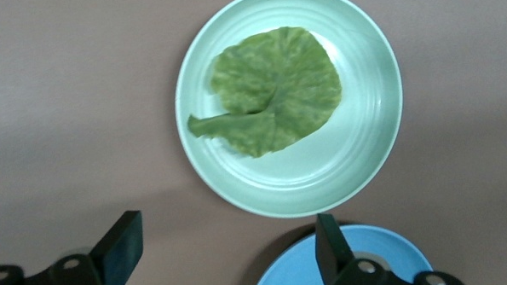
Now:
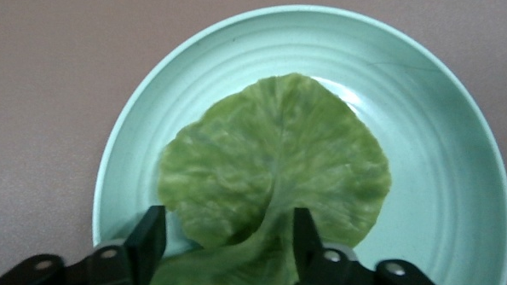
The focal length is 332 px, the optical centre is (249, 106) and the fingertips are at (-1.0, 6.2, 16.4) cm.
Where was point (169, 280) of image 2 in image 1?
[211, 128]
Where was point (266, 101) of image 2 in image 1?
[280, 41]
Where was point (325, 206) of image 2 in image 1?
[302, 107]
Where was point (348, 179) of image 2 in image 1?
[318, 95]
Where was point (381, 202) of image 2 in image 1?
[333, 110]
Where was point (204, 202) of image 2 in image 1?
[235, 92]
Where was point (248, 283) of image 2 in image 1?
[253, 137]
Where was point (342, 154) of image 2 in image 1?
[317, 80]
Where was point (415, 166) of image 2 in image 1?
[357, 95]
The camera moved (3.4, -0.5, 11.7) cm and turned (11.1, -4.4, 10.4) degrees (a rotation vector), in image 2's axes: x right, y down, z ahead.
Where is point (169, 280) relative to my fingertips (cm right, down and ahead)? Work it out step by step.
Match in image 1: (211, 128)
Lens distortion: small
With the camera's turn undone = (211, 128) rotated by (-11.1, 4.4, -10.4) degrees = (246, 198)
Shift in y = 198 - 280 = -82 px
Pixels from centre = 198 - 106 = 92 px
Depth = (focal length · move down - pixels from centre · move ahead) / shift = (332 · (-0.5) - 92 · 11.7) / (-82) = (-166 - 1076.4) / (-82) = -1242.4 / (-82) = 15.2 cm
Right of the camera = (x - centre x) · depth / focal length = (169 - 249) · 15.2 / 332 = -3.7 cm
Down from the camera = (y - centre y) · depth / focal length = (280 - 106) · 15.2 / 332 = 8.0 cm
From the fingertips = (right, down, depth) - fingertips = (-3.7, 8.0, 15.2) - (-1.0, 6.2, 16.4) = (-2.7, 1.8, -1.2) cm
Between the fingers? maybe
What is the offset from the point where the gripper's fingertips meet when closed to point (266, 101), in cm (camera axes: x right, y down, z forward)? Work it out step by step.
Match in image 1: (280, 41)
Lens distortion: small
With the camera's turn undone = (280, 41) rotated by (-11.1, 4.4, -10.4) degrees = (299, 99)
Shift in x = 299 - 266 = 33 px
Pixels from centre = 299 - 249 = 50 px
Depth = (focal length · move right - pixels from centre · move ahead) / shift = (332 · 3.4 - 50 · 11.7) / 33 = (1128.8 - 585) / 33 = 543.8 / 33 = 16.5 cm
Right of the camera = (x - centre x) · depth / focal length = (266 - 249) · 16.5 / 332 = 0.8 cm
Down from the camera = (y - centre y) · depth / focal length = (101 - 106) · 16.5 / 332 = -0.2 cm
From the fingertips = (right, down, depth) - fingertips = (0.8, -0.2, 16.5) - (-1.0, 6.2, 16.4) = (1.8, -6.4, 0.1) cm
Between the fingers? no
